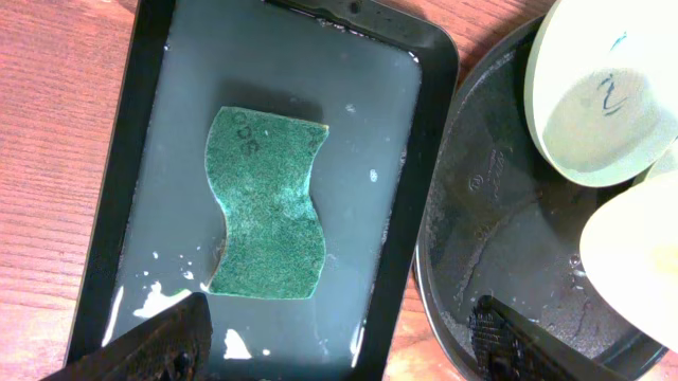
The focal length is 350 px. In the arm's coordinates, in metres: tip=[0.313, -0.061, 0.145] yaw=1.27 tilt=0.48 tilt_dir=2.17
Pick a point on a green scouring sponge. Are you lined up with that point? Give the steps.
Green scouring sponge: pixel (266, 201)
Where the gripper would land: (277, 227)
Gap right in the picture ≈ -0.006 m
Gap up in the picture ≈ 0.017 m
Picture right, in the arm's axes = (cos(yaw), sin(yaw)) = (cos(1.27), sin(1.27)) = (0.296, 0.955)
Picture up, in the arm's axes = (-sin(yaw), cos(yaw)) = (-0.955, 0.296)
Move = gap right · picture right + gap up · picture up = -0.006 · (0.296, 0.955) + 0.017 · (-0.955, 0.296) = (-0.018, -0.001) m
Goal = tip + move = (0.313, -0.061) + (-0.018, -0.001) = (0.295, -0.062) m
Distance to move = √((-0.018)² + (-0.001)²) = 0.018 m
Lined up (within 0.02 m)? 0.018 < 0.02, so yes
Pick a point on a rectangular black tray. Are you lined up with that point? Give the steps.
Rectangular black tray: pixel (424, 139)
Where the gripper would land: (277, 227)
Gap right in the picture ≈ 0.106 m
Gap up in the picture ≈ 0.058 m
Picture right, in the arm's axes = (cos(yaw), sin(yaw)) = (cos(1.27), sin(1.27)) = (0.296, 0.955)
Picture up, in the arm's axes = (-sin(yaw), cos(yaw)) = (-0.955, 0.296)
Move = gap right · picture right + gap up · picture up = 0.106 · (0.296, 0.955) + 0.058 · (-0.955, 0.296) = (-0.024, 0.118) m
Goal = tip + move = (0.313, -0.061) + (-0.024, 0.118) = (0.289, 0.057) m
Distance to move = √((-0.024)² + 0.118²) = 0.120 m
Lined up (within 0.02 m)? 0.120 ≥ 0.02, so no
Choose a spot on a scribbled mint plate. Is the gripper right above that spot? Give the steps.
Scribbled mint plate: pixel (599, 89)
Where the gripper would land: (277, 227)
Gap right in the picture ≈ 0.274 m
Gap up in the picture ≈ 0.105 m
Picture right, in the arm's axes = (cos(yaw), sin(yaw)) = (cos(1.27), sin(1.27)) = (0.296, 0.955)
Picture up, in the arm's axes = (-sin(yaw), cos(yaw)) = (-0.955, 0.296)
Move = gap right · picture right + gap up · picture up = 0.274 · (0.296, 0.955) + 0.105 · (-0.955, 0.296) = (-0.019, 0.293) m
Goal = tip + move = (0.313, -0.061) + (-0.019, 0.293) = (0.294, 0.232) m
Distance to move = √((-0.019)² + 0.293²) = 0.294 m
Lined up (within 0.02 m)? 0.294 ≥ 0.02, so no
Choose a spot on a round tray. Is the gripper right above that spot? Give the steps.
Round tray: pixel (498, 213)
Where the gripper would land: (277, 227)
Gap right in the picture ≈ 0.188 m
Gap up in the picture ≈ -0.001 m
Picture right, in the arm's axes = (cos(yaw), sin(yaw)) = (cos(1.27), sin(1.27)) = (0.296, 0.955)
Picture up, in the arm's axes = (-sin(yaw), cos(yaw)) = (-0.955, 0.296)
Move = gap right · picture right + gap up · picture up = 0.188 · (0.296, 0.955) + (-0.001) · (-0.955, 0.296) = (0.057, 0.179) m
Goal = tip + move = (0.313, -0.061) + (0.057, 0.179) = (0.370, 0.118) m
Distance to move = √(0.057² + 0.179²) = 0.188 m
Lined up (within 0.02 m)? 0.188 ≥ 0.02, so no
